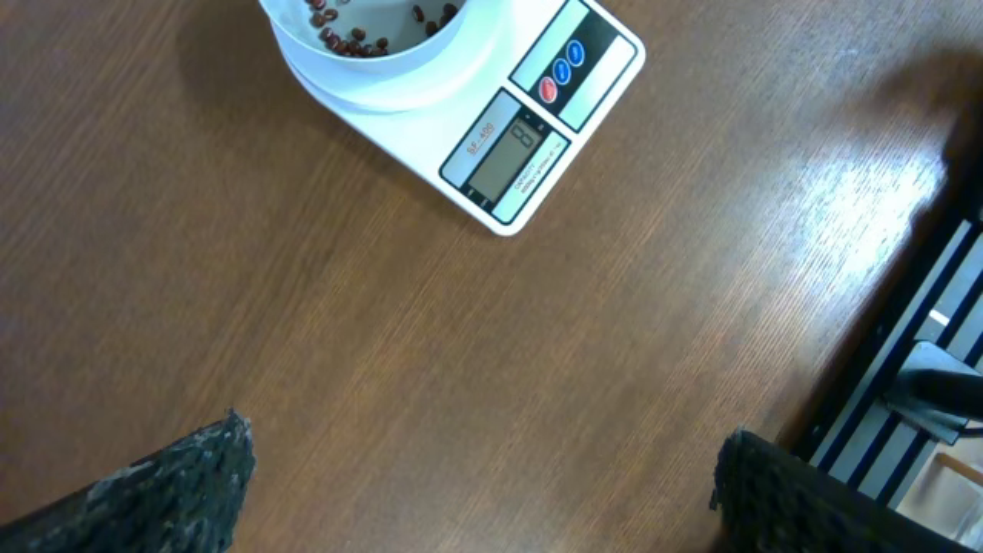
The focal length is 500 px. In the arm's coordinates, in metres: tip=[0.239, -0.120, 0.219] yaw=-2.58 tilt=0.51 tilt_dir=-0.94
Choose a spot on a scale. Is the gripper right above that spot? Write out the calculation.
Scale: at (483, 106)
Going straight down, the gripper lands at: (502, 346)
Gap right in the image ≈ -0.013 m
Gap up in the image ≈ 0.149 m
Image right, in the arm's axes = (cos(yaw), sin(yaw)) = (cos(-2.58), sin(-2.58)) = (-0.846, -0.533)
Image up, in the arm's axes = (-sin(yaw), cos(yaw)) = (0.533, -0.846)
Move = gap right × image right + gap up × image up = -0.013 × (-0.846, -0.533) + 0.149 × (0.533, -0.846) = (0.090, -0.119) m
New position = tip + move = (0.239, -0.120) + (0.090, -0.119) = (0.329, -0.239) m
Length of the move = √(0.090² + (-0.119)²) = 0.149 m
Lined up (within 0.02 m)? 0.149 ≥ 0.02, so no
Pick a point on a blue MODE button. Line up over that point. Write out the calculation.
Blue MODE button: at (575, 48)
Going straight down, the gripper lands at: (502, 346)
Gap right in the image ≈ 0.044 m
Gap up in the image ≈ 0.187 m
Image right, in the arm's axes = (cos(yaw), sin(yaw)) = (cos(-2.58), sin(-2.58)) = (-0.846, -0.533)
Image up, in the arm's axes = (-sin(yaw), cos(yaw)) = (0.533, -0.846)
Move = gap right × image right + gap up × image up = 0.044 × (-0.846, -0.533) + 0.187 × (0.533, -0.846) = (0.062, -0.182) m
New position = tip + move = (0.239, -0.120) + (0.062, -0.182) = (0.301, -0.302) m
Length of the move = √(0.062² + (-0.182)²) = 0.192 m
Lined up to begin with (within 0.02 m)? 0.192 ≥ 0.02, so no
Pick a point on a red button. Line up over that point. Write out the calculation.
Red button: at (547, 85)
Going straight down, the gripper lands at: (502, 346)
Gap right in the image ≈ 0.027 m
Gap up in the image ≈ 0.164 m
Image right, in the arm's axes = (cos(yaw), sin(yaw)) = (cos(-2.58), sin(-2.58)) = (-0.846, -0.533)
Image up, in the arm's axes = (-sin(yaw), cos(yaw)) = (0.533, -0.846)
Move = gap right × image right + gap up × image up = 0.027 × (-0.846, -0.533) + 0.164 × (0.533, -0.846) = (0.065, -0.153) m
New position = tip + move = (0.239, -0.120) + (0.065, -0.153) = (0.304, -0.273) m
Length of the move = √(0.065² + (-0.153)²) = 0.166 m
Lined up to begin with (within 0.02 m)? 0.166 ≥ 0.02, so no
